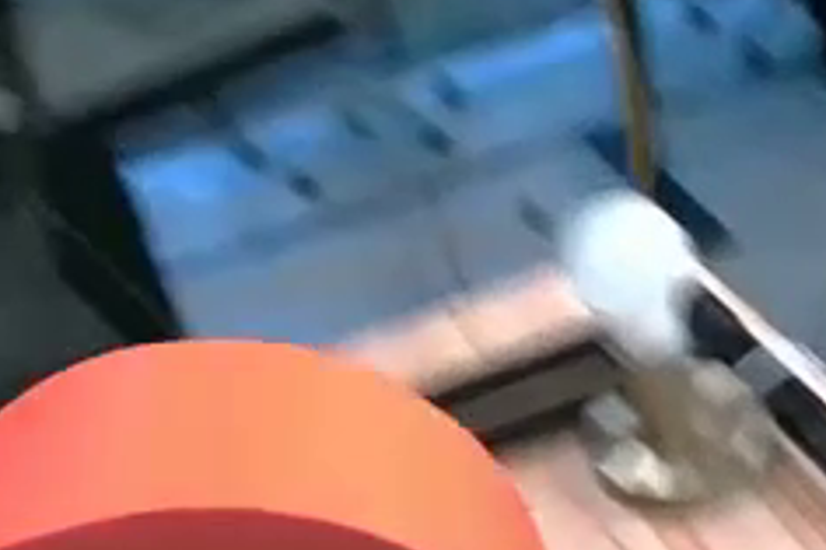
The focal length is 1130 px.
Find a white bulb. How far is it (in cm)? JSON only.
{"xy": [628, 246], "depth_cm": 54.0}
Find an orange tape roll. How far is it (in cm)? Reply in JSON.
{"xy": [222, 488], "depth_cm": 7.7}
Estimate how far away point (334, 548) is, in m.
0.08
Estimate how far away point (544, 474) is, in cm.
64.5
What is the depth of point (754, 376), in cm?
63.4
